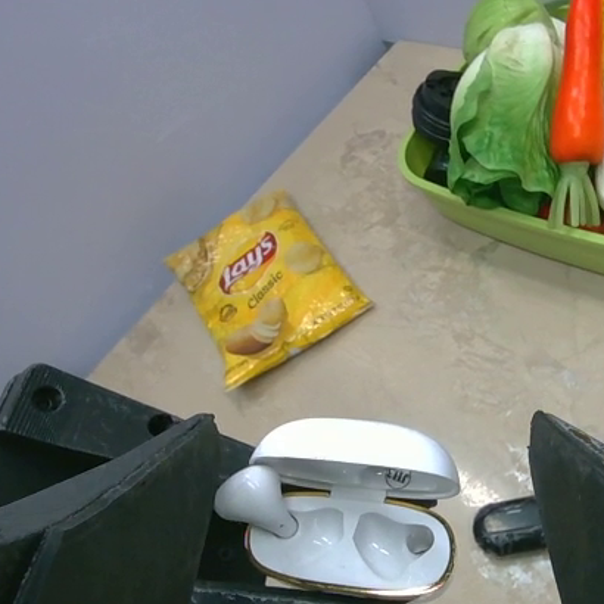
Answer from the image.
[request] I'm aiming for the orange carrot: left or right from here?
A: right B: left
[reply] A: right
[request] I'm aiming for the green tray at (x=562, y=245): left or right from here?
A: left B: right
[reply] B: right
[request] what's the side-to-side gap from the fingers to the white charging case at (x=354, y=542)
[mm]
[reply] Left by 5 mm
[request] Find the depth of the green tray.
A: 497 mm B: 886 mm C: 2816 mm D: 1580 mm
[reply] A: 497 mm
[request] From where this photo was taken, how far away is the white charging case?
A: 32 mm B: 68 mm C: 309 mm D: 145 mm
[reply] D: 145 mm
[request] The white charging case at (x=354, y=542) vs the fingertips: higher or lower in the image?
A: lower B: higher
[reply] A: lower
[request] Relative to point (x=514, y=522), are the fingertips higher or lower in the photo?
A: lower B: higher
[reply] B: higher
